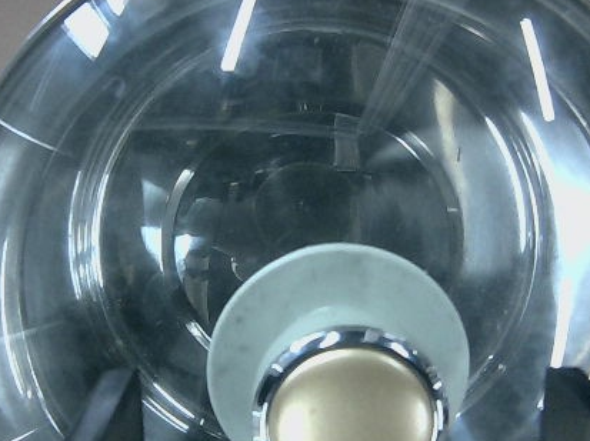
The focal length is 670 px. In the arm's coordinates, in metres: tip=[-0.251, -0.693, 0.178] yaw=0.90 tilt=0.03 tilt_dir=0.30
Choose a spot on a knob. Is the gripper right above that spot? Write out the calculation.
Knob: pixel (353, 417)
Spot straight below the gripper: (339, 388)
Error right in the image: about 0.002 m
Error up in the image: about 0.000 m
Image right, in the arm's axes = (cos(yaw), sin(yaw)) = (cos(0.90), sin(0.90)) = (0.622, 0.783)
Image up, in the arm's axes = (-sin(yaw), cos(yaw)) = (-0.783, 0.622)
Move = error right * image right + error up * image up = 0.002 * (0.622, 0.783) + 0.000 * (-0.783, 0.622) = (0.001, 0.002) m
New position = tip + move = (-0.251, -0.693) + (0.001, 0.002) = (-0.250, -0.691) m
Distance to move = sqrt(0.001^2 + 0.002^2) = 0.002 m
Lined up (within 0.02 m)? 0.002 < 0.02, so yes
